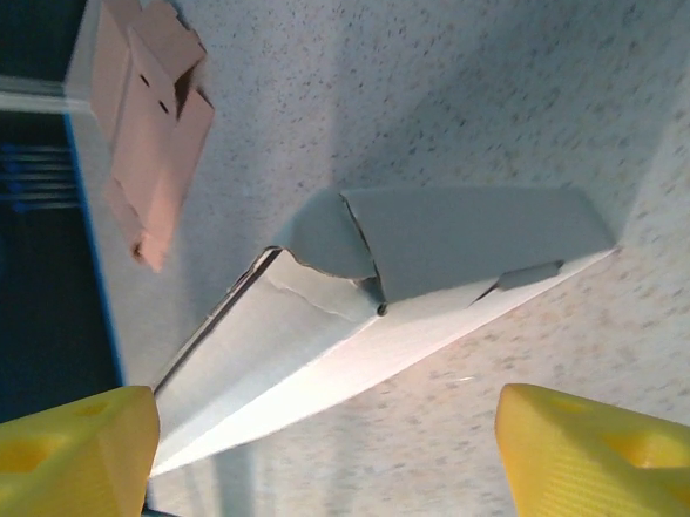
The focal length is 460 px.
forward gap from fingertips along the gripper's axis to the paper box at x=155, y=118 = 0.40 m
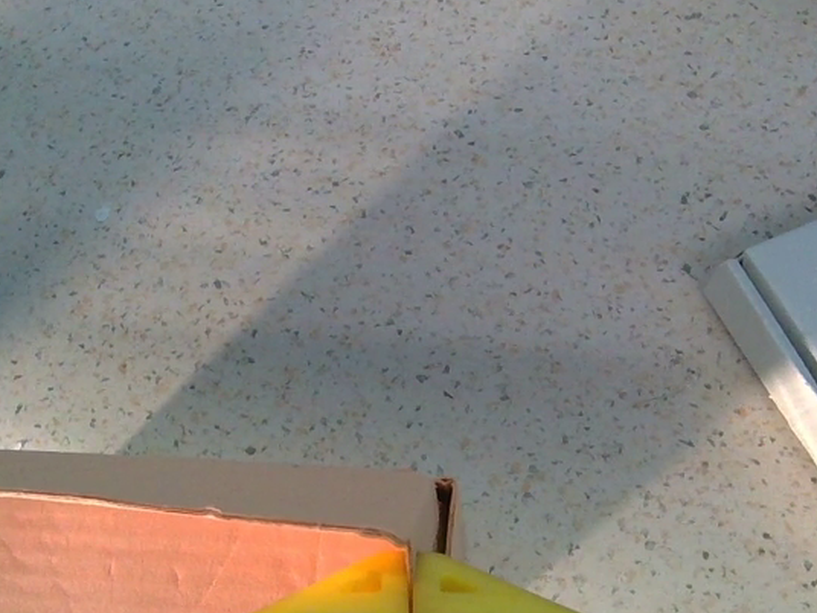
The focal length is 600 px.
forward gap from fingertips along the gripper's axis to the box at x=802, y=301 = 0.11 m
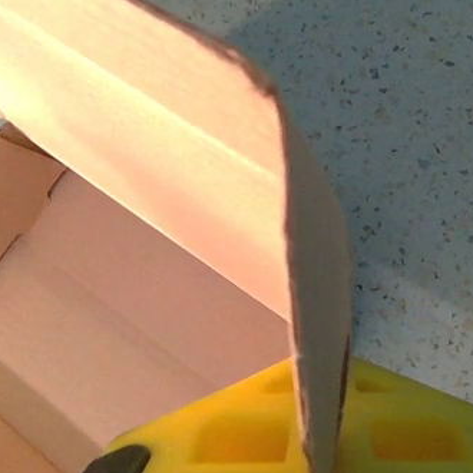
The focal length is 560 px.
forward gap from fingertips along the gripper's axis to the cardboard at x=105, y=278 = 0.12 m
